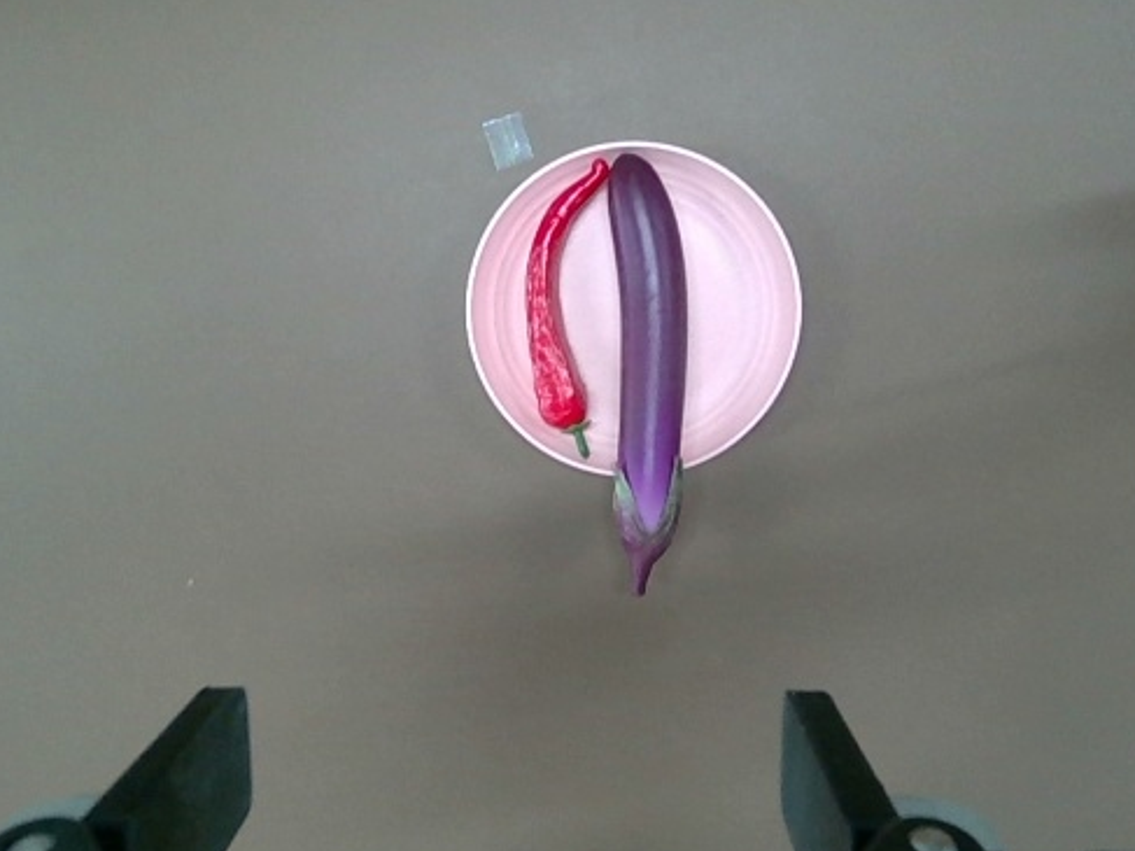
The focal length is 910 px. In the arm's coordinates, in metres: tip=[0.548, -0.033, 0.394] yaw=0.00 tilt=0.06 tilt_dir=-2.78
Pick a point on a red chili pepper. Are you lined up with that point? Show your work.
Red chili pepper: pixel (555, 381)
Spot straight below the gripper: (595, 400)
Offset right in the image ≈ -0.022 m
Offset up in the image ≈ 0.015 m
Image right, in the arm's axes = (cos(yaw), sin(yaw)) = (cos(0.00), sin(0.00)) = (1.000, 0.000)
Image up, in the arm's axes = (-sin(yaw), cos(yaw)) = (0.000, 1.000)
Move = offset right × image right + offset up × image up = -0.022 × (1.000, 0.000) + 0.015 × (0.000, 1.000) = (-0.022, 0.015) m
Goal = tip + move = (0.548, -0.033) + (-0.022, 0.015) = (0.526, -0.018) m
Distance to move = √((-0.022)² + 0.015²) = 0.027 m
Lined up (within 0.02 m)? 0.027 ≥ 0.02, so no
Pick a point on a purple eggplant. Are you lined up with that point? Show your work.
Purple eggplant: pixel (644, 224)
Spot straight below the gripper: (595, 400)
Offset right in the image ≈ 0.031 m
Offset up in the image ≈ 0.104 m
Image right, in the arm's axes = (cos(yaw), sin(yaw)) = (cos(0.00), sin(0.00)) = (1.000, 0.000)
Image up, in the arm's axes = (-sin(yaw), cos(yaw)) = (0.000, 1.000)
Move = offset right × image right + offset up × image up = 0.031 × (1.000, 0.000) + 0.104 × (0.000, 1.000) = (0.031, 0.104) m
Goal = tip + move = (0.548, -0.033) + (0.031, 0.104) = (0.579, 0.071) m
Distance to move = √(0.031² + 0.104²) = 0.109 m
Lined up (within 0.02 m)? 0.109 ≥ 0.02, so no
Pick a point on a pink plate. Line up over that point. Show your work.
Pink plate: pixel (742, 266)
Spot straight below the gripper: (595, 400)
Offset right in the image ≈ 0.090 m
Offset up in the image ≈ 0.080 m
Image right, in the arm's axes = (cos(yaw), sin(yaw)) = (cos(0.00), sin(0.00)) = (1.000, 0.000)
Image up, in the arm's axes = (-sin(yaw), cos(yaw)) = (0.000, 1.000)
Move = offset right × image right + offset up × image up = 0.090 × (1.000, 0.000) + 0.080 × (0.000, 1.000) = (0.090, 0.080) m
Goal = tip + move = (0.548, -0.033) + (0.090, 0.080) = (0.638, 0.047) m
Distance to move = √(0.090² + 0.080²) = 0.120 m
Lined up to begin with (within 0.02 m)? 0.120 ≥ 0.02, so no
